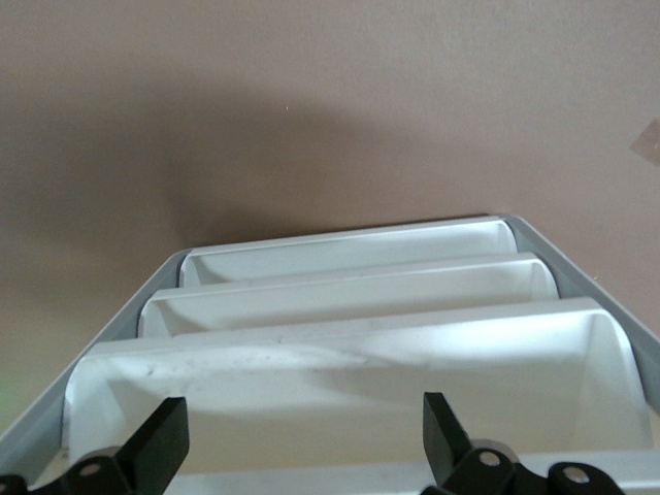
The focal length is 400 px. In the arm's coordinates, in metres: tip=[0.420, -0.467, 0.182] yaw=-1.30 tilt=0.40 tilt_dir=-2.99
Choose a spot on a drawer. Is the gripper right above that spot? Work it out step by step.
Drawer: at (352, 356)
Where the gripper would land: (314, 351)
Error right in the picture ~ 0.018 m
Error up in the picture ~ -0.002 m
Picture right, in the arm's axes = (cos(yaw), sin(yaw)) = (cos(-1.30), sin(-1.30)) = (0.267, -0.964)
Picture up, in the arm's axes = (-sin(yaw), cos(yaw)) = (0.964, 0.267)
Move = error right * picture right + error up * picture up = 0.018 * (0.267, -0.964) + (-0.002) * (0.964, 0.267) = (0.003, -0.018) m
Goal = tip + move = (0.420, -0.467) + (0.003, -0.018) = (0.423, -0.485) m
Distance to move = sqrt(0.003**2 + (-0.018)**2) = 0.018 m
Lined up (within 0.02 m)? 0.018 < 0.02, so yes
